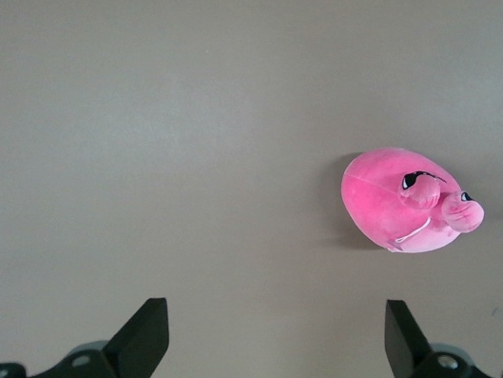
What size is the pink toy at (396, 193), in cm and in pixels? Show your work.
Actual size ~ 17.7 cm
Endpoints: (359, 156), (447, 244)
Apparent size = sqrt((447 - 359)**2 + (244 - 156)**2) = 124 px
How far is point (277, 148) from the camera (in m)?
0.63
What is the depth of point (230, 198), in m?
0.64
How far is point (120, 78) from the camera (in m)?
0.61
